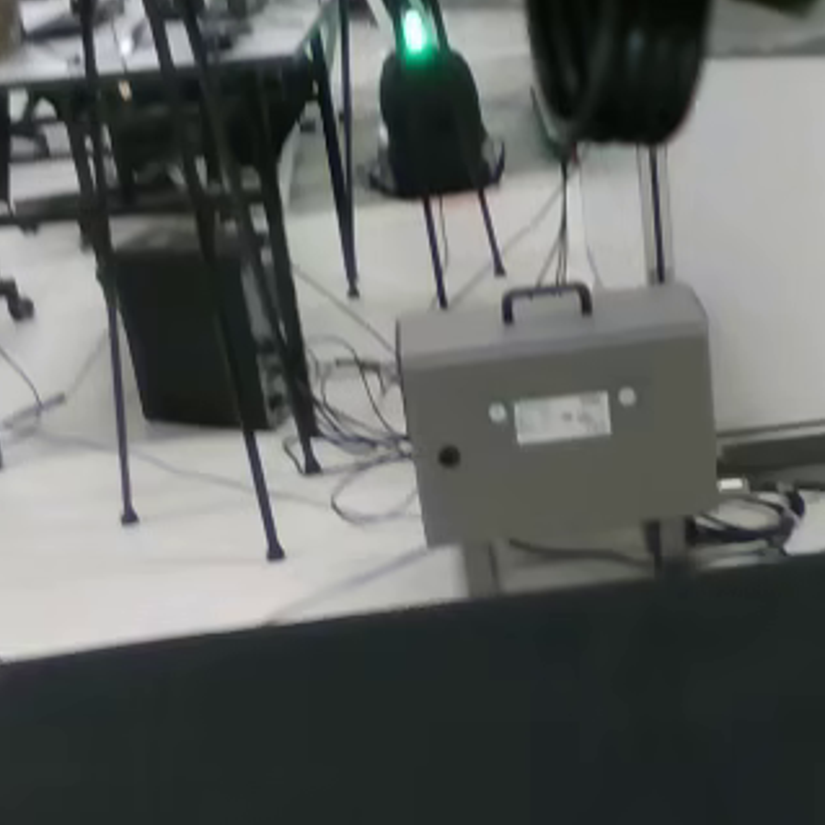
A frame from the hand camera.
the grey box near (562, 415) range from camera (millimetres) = 2305
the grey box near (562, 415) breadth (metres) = 0.44
